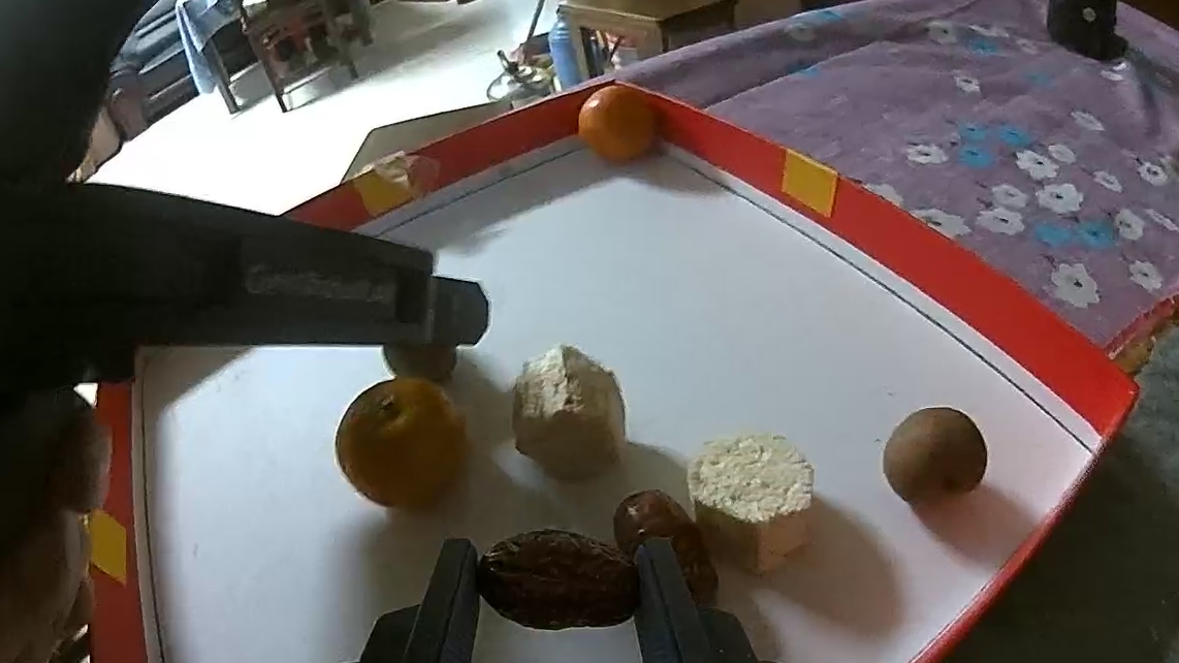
Suppose someone exchanges the positions of the brown round fruit located at <937, 450> and the orange located at <404, 441>; where would the orange located at <404, 441> sit relative to the brown round fruit located at <937, 450> in the photo, right or left?

right

Making a two-panel strip of the brown round fruit located at <937, 450> and the orange located at <404, 441> arranged as they are in the photo, which panel goes on the right, the orange located at <404, 441> or the brown round fruit located at <937, 450>?

the brown round fruit

